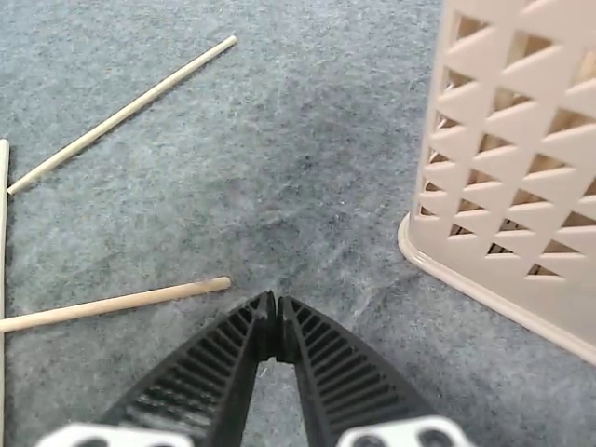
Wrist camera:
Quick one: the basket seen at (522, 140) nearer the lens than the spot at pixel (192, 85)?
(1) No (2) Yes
(2) Yes
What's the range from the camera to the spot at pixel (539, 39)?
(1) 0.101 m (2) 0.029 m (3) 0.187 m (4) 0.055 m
(1) 0.101 m
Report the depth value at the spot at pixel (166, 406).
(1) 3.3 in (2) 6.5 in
(1) 3.3 in
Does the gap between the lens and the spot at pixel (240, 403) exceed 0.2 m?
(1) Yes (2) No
(2) No
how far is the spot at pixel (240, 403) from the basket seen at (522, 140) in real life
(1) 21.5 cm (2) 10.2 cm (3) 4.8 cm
(2) 10.2 cm
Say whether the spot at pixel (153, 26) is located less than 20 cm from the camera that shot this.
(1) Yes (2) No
(2) No
